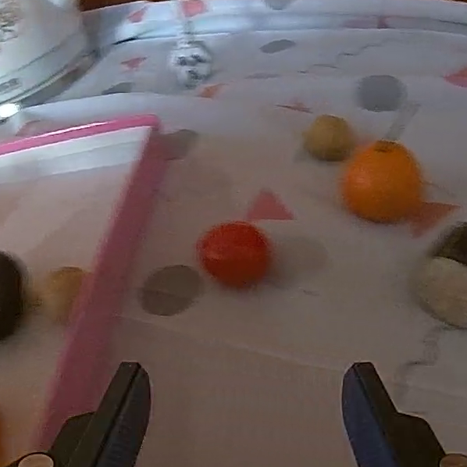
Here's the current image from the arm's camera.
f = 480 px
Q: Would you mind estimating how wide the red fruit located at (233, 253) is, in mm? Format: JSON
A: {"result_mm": 32}
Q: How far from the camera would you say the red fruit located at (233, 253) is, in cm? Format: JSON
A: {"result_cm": 20.3}
